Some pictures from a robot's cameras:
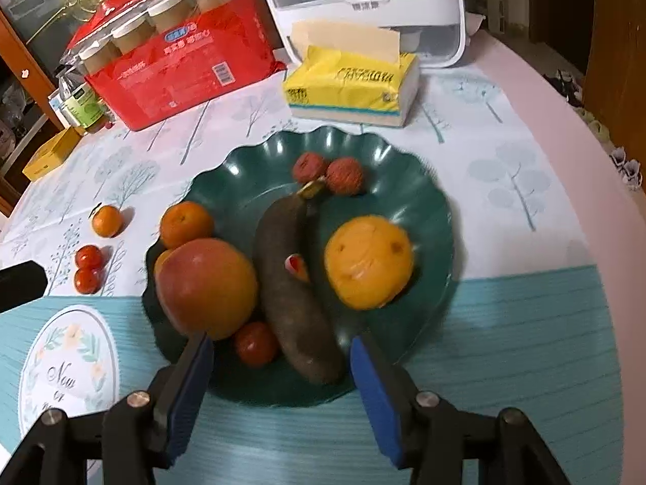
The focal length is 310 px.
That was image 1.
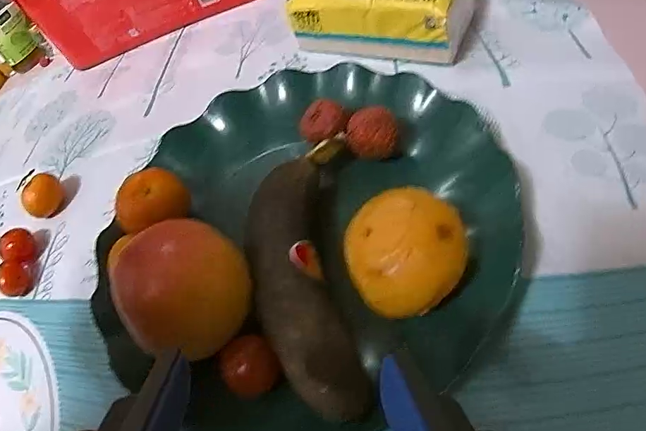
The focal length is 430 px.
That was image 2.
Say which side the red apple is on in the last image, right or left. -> left
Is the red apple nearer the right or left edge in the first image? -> left
